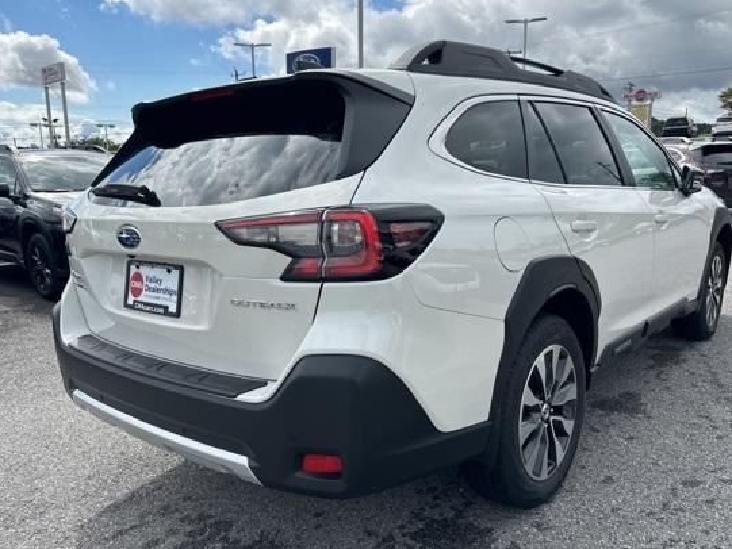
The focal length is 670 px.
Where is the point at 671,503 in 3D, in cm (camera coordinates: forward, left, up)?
(281, -130, -97)

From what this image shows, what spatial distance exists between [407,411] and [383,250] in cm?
51

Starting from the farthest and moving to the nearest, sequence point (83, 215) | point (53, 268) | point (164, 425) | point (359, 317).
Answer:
1. point (53, 268)
2. point (83, 215)
3. point (164, 425)
4. point (359, 317)

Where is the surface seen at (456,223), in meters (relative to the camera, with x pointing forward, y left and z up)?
(2.24, -0.30, 0.17)

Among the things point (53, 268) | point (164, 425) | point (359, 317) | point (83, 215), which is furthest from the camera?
point (53, 268)

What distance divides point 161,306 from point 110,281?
401 millimetres

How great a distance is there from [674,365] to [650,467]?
1.69 m

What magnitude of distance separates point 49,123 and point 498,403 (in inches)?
1365

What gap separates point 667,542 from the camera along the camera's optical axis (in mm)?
2528

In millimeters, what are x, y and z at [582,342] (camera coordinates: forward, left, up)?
(3177, -1031, -325)

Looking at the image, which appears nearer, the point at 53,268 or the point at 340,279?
the point at 340,279

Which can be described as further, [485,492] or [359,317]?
[485,492]

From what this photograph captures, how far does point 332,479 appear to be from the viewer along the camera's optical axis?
2071 mm

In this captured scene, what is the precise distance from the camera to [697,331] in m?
5.03

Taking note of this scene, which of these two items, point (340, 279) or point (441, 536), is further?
point (441, 536)

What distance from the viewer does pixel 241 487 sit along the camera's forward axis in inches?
122

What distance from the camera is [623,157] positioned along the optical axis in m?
3.75

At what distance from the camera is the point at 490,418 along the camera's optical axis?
2.40 metres

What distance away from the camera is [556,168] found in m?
3.04

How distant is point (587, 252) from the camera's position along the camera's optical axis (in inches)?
118

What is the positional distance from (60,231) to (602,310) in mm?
5538

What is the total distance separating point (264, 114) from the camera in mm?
2504

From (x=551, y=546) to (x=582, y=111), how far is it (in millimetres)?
2171
